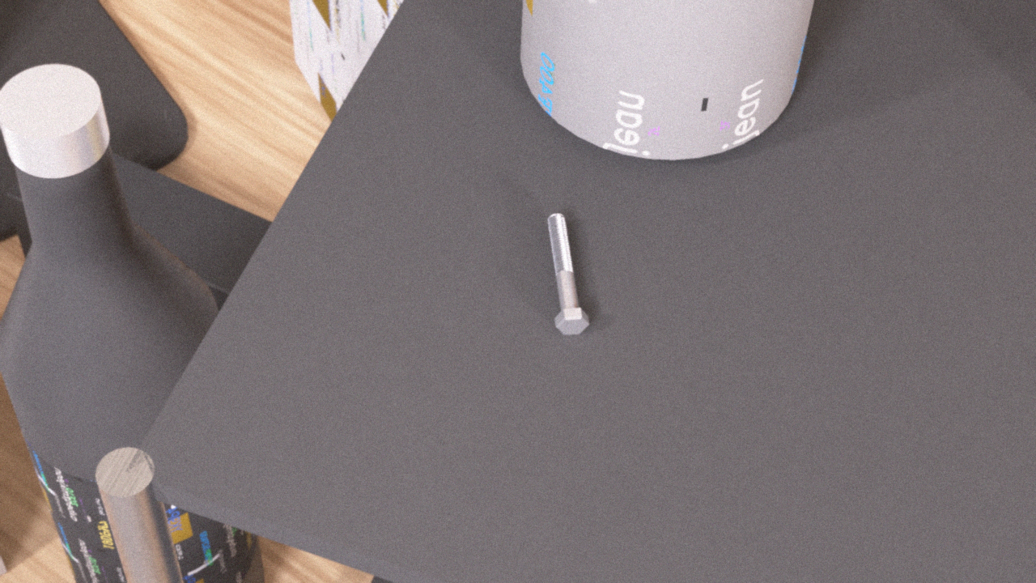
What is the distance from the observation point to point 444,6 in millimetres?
545

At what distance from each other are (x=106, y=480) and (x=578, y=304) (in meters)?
0.131

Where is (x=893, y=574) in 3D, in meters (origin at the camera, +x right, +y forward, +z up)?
(0.092, 0.429, -0.069)

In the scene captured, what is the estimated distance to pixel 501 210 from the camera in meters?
0.495

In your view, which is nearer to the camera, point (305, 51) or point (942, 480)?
point (942, 480)

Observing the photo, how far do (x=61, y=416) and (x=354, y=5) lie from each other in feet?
0.943

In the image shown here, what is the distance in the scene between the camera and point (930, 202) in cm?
50.2

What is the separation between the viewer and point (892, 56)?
53.8 cm

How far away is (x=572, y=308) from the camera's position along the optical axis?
0.465 m

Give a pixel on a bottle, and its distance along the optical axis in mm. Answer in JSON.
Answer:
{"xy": [97, 329], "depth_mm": 563}

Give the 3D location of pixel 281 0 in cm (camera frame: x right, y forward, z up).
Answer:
(-13.1, 97.2, 16.1)

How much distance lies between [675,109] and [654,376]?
7.6cm

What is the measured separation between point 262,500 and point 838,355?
0.157 m

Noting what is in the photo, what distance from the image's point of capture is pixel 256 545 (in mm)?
723

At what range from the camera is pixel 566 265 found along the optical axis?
1.564 feet

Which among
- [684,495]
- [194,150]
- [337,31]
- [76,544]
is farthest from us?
[194,150]

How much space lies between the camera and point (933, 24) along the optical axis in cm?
54.7

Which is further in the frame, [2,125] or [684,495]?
[2,125]
